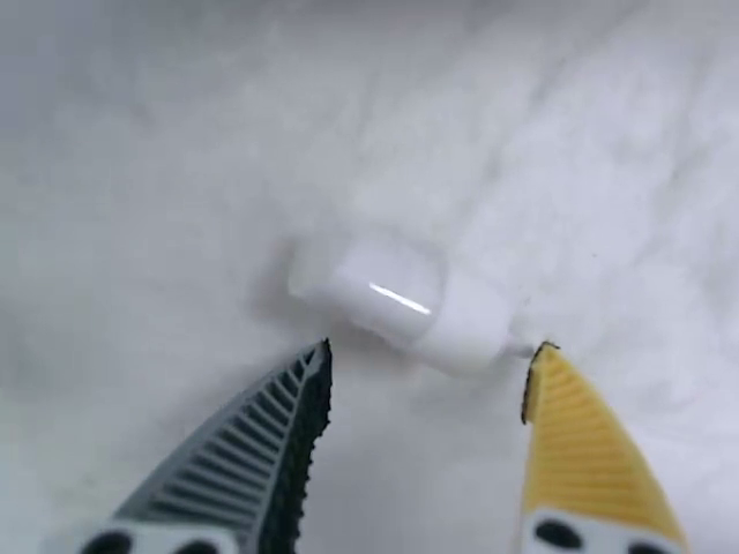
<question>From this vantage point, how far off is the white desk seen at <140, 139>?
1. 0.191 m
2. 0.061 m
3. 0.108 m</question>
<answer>3. 0.108 m</answer>
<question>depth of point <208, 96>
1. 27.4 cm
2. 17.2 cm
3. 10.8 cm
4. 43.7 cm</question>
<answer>3. 10.8 cm</answer>
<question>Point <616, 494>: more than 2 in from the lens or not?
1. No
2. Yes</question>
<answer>2. Yes</answer>
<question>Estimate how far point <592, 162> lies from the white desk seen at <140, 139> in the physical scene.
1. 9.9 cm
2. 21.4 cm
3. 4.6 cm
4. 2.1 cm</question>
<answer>1. 9.9 cm</answer>
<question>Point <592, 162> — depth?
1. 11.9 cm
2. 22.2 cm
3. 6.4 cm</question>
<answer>1. 11.9 cm</answer>
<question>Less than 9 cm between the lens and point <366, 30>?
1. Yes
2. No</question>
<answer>2. No</answer>
